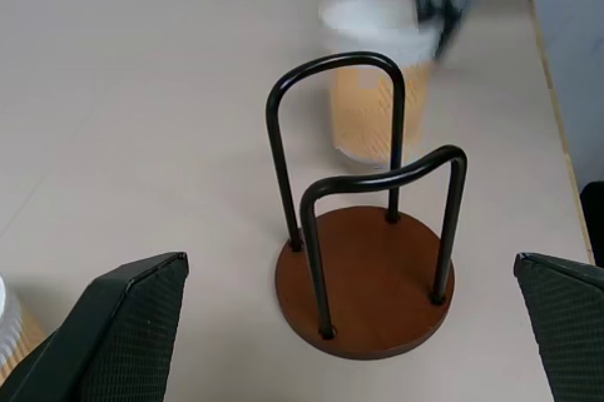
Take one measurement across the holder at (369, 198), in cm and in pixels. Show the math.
True size ≈ 15.2 cm
Endpoints: (361, 51), (379, 357)
Size in the image = √((379 − 361)² + (357 − 51)²) = 307 px
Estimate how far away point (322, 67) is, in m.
0.224
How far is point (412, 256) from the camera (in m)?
0.290
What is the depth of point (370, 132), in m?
0.313
